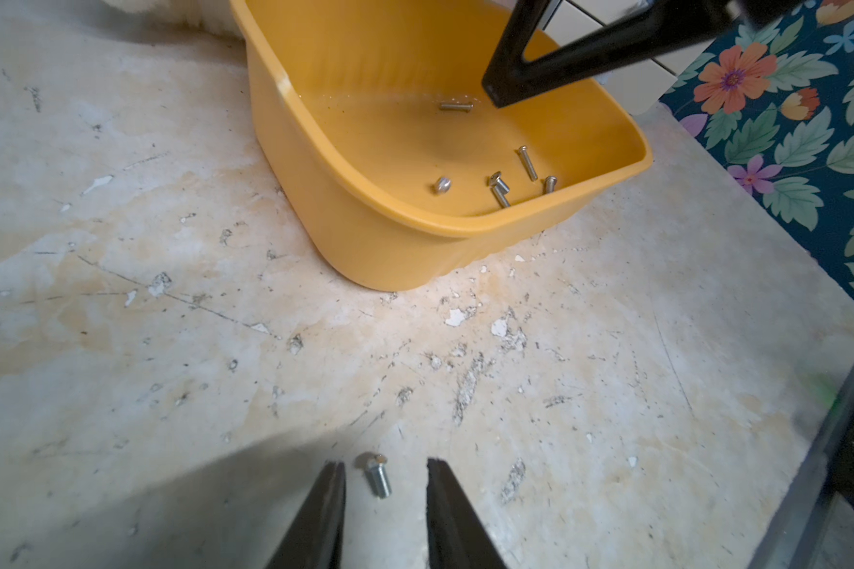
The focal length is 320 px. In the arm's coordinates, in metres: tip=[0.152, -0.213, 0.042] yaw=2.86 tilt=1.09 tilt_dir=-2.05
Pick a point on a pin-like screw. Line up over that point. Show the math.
Pin-like screw: pixel (524, 156)
Spot straight below the gripper: (359, 485)
Error right in the picture ≈ 0.124 m
Error up in the picture ≈ 0.227 m
Picture right, in the arm's axes = (cos(yaw), sin(yaw)) = (cos(2.86), sin(2.86)) = (-0.961, 0.278)
Picture up, in the arm's axes = (-sin(yaw), cos(yaw)) = (-0.278, -0.961)
Move = error right × picture right + error up × picture up = 0.124 × (-0.961, 0.278) + 0.227 × (-0.278, -0.961) = (-0.182, -0.184) m
New position = tip + move = (0.152, -0.213) + (-0.182, -0.184) = (-0.030, -0.397) m
Distance to move = √((-0.182)² + (-0.184)²) = 0.259 m
Lined up already (within 0.02 m)? 0.259 ≥ 0.02, so no
